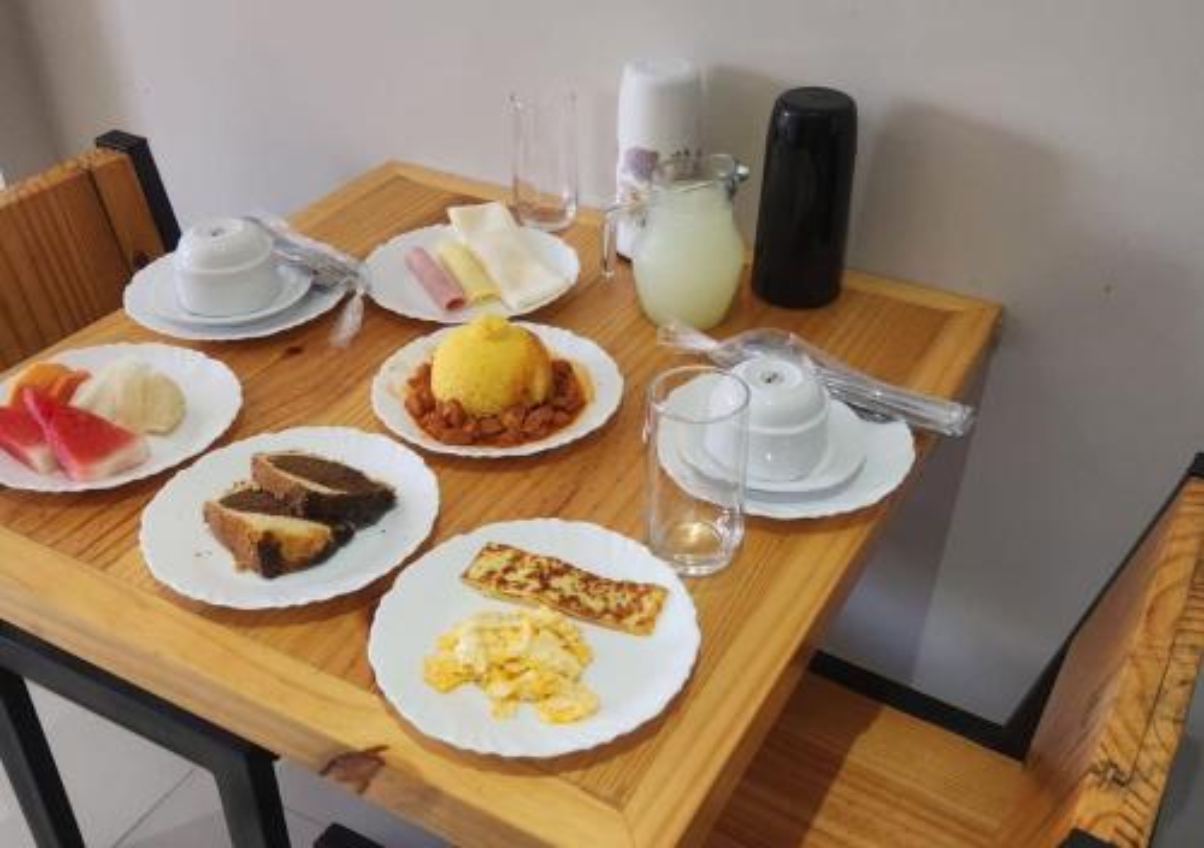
Prompt: Do you know how wide the drinking glass at (677,485) is? A rough figure will do.
Response: About 6 cm.

Prompt: What's your best estimate of how long the drinking glass at (677,485) is? A rough figure will do.
Response: About 14 cm.

Prompt: how big is the cutlery at (831,377) lengthwise
A rough figure will do.
Response: About 23 cm.

Prompt: Work out how long the round white plate at (608,675) is. A rough figure will do.
Response: About 20 cm.

Prompt: From the camera, how far is the drinking glass at (677,485)? A rough figure will do.
Response: About 113 cm.

